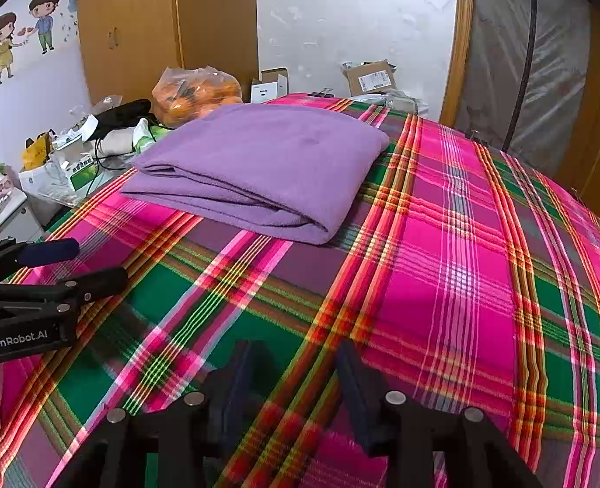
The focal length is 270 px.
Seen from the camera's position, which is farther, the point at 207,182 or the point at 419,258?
the point at 207,182

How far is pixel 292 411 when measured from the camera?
10.1 centimetres

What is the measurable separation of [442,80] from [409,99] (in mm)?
254

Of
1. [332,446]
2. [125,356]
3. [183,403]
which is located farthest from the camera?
[125,356]

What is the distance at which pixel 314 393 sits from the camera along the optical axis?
0.108 m

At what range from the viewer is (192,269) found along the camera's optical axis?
16.3cm

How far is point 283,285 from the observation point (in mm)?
154

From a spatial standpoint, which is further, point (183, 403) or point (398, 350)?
point (398, 350)

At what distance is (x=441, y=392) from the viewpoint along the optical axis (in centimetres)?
10.4

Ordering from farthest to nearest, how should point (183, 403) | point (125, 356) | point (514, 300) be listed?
point (514, 300) > point (125, 356) > point (183, 403)

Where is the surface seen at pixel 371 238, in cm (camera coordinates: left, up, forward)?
(-5.0, 0.4, 18.3)

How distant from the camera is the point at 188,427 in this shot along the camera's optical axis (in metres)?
0.054

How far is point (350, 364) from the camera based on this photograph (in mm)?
93

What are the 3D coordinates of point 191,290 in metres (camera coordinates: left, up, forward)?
(0.065, -0.027, 0.150)

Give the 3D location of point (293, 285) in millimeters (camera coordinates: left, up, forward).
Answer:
(4, -24, 153)

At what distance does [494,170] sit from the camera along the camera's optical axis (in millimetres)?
307

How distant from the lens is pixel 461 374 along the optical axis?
0.360ft

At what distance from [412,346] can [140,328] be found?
152 millimetres

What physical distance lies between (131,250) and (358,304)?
0.549ft

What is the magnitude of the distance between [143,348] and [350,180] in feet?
0.563

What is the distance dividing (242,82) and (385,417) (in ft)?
4.727

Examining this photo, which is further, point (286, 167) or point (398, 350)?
point (286, 167)

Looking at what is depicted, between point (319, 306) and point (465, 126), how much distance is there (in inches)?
62.17
